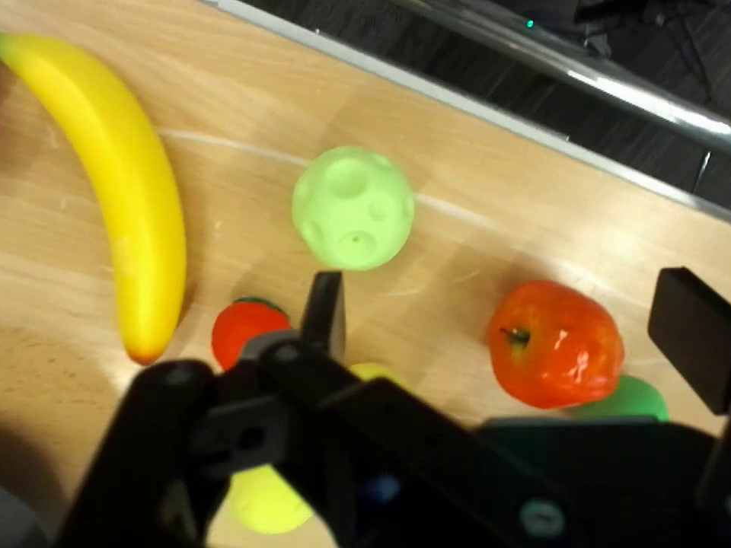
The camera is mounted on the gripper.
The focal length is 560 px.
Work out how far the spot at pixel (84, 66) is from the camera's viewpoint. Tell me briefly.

The range from the camera to the spot at pixel (84, 66) is 0.281 metres.

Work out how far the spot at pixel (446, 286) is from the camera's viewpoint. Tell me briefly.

The range from the camera to the spot at pixel (446, 286) is 0.355 metres.

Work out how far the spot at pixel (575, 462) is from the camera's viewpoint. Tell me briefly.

The range from the camera to the spot at pixel (575, 462) is 0.083 metres.

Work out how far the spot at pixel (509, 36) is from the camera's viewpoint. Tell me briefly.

The range from the camera to the spot at pixel (509, 36) is 0.365 metres.

